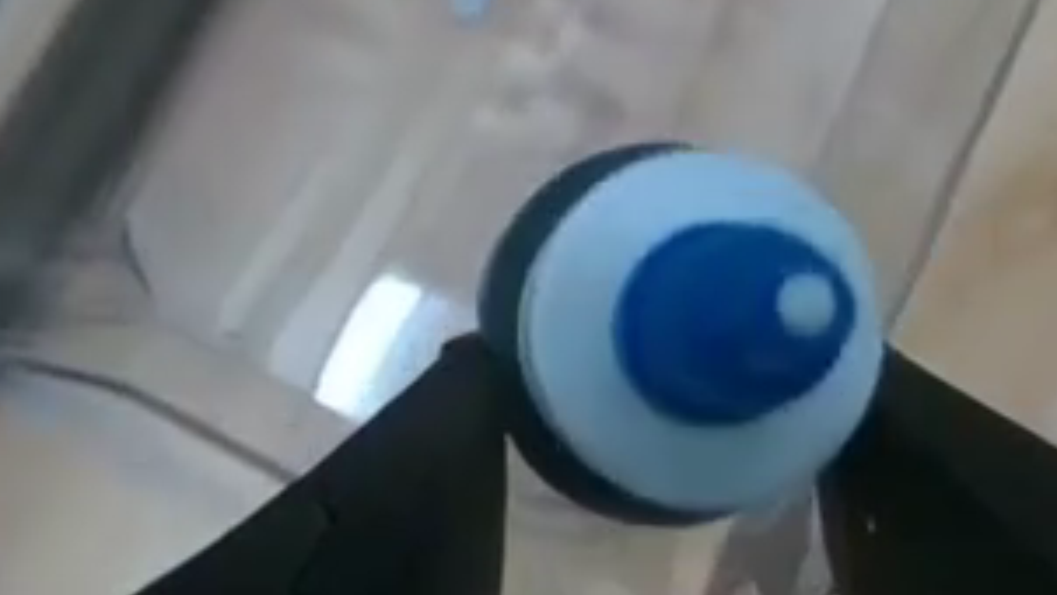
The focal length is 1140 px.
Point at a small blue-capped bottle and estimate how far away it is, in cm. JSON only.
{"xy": [680, 302], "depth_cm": 8.0}
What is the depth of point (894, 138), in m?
0.281
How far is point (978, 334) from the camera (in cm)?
27.2
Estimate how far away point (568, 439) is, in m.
0.086
